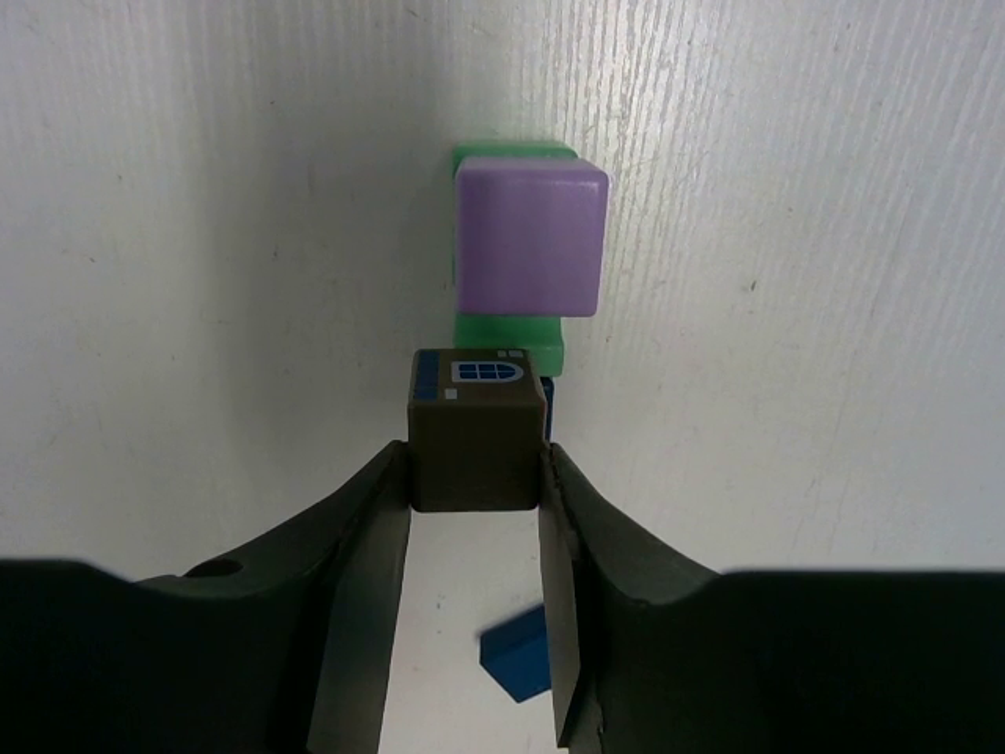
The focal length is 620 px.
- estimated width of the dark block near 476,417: 0.029 m
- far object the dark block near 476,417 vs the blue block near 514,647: the blue block
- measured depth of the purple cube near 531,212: 0.120 m
